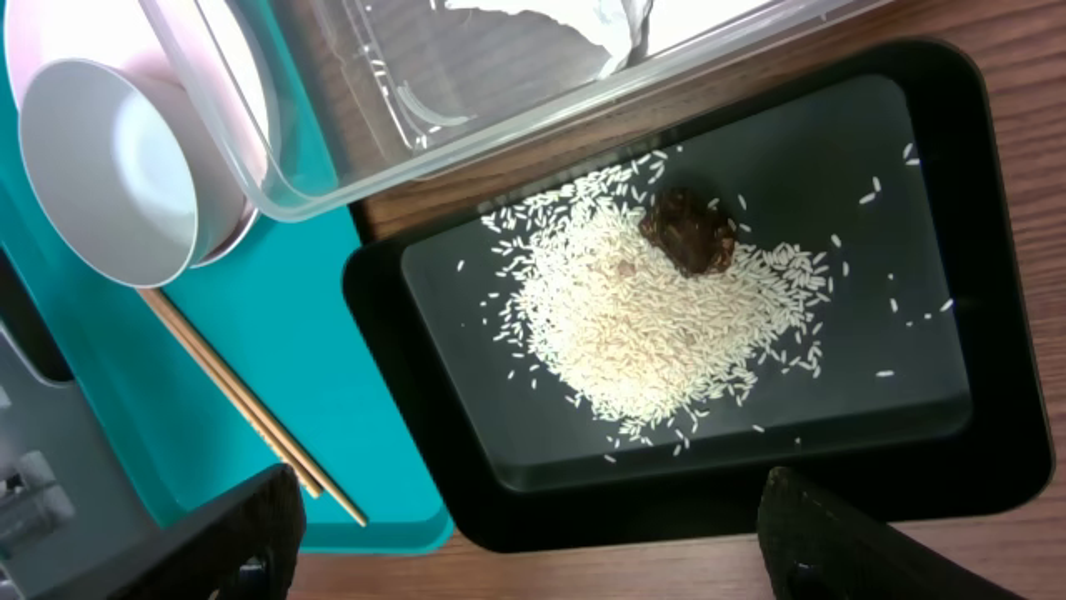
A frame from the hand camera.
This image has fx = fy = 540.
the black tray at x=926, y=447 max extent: 27.1 centimeters.
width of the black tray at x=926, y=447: 19.1 centimeters.
